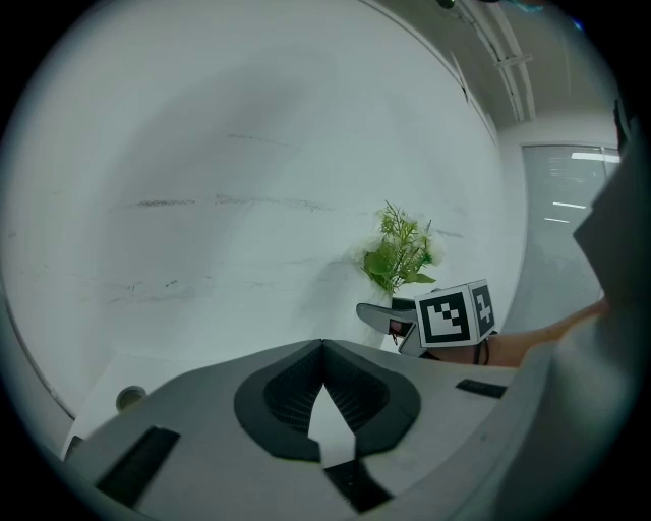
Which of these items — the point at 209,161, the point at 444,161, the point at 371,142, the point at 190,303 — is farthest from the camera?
the point at 444,161

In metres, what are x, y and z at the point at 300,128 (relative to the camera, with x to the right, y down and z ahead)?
(-0.051, -0.262, 0.247)

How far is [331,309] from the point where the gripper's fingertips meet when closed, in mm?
253

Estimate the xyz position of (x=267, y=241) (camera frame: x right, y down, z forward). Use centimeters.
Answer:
(-10.7, -3.5, 26.6)

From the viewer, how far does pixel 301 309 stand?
12.72 inches

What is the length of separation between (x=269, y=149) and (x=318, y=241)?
20.1cm

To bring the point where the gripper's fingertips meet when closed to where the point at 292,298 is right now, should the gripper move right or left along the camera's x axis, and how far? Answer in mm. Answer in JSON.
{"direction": "left", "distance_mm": 79}

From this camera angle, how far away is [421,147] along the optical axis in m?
0.395

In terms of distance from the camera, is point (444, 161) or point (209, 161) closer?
point (209, 161)

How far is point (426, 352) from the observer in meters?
0.140

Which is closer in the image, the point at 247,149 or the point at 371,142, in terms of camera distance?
the point at 247,149

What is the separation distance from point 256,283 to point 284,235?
104 mm

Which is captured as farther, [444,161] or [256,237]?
[444,161]

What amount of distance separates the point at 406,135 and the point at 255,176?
0.452 meters

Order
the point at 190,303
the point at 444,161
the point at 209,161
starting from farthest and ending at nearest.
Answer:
the point at 444,161 → the point at 190,303 → the point at 209,161

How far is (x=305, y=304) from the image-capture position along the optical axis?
32.5 cm

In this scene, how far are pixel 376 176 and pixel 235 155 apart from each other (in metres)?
0.309

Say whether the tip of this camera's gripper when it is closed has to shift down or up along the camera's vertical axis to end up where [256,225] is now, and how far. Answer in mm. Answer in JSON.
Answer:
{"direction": "up", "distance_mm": 116}

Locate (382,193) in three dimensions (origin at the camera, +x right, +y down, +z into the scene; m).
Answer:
(0.142, -0.168, 0.355)

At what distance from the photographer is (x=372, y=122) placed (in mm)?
308

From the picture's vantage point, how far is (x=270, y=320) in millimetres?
297

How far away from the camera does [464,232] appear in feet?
2.054

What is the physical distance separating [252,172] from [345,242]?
230 mm

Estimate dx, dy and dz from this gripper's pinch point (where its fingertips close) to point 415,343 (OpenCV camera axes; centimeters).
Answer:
(9.5, 4.2, 4.0)

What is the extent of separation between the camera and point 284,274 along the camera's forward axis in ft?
0.957

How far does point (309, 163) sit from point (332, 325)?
0.366 m

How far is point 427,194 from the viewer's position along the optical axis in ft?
1.434
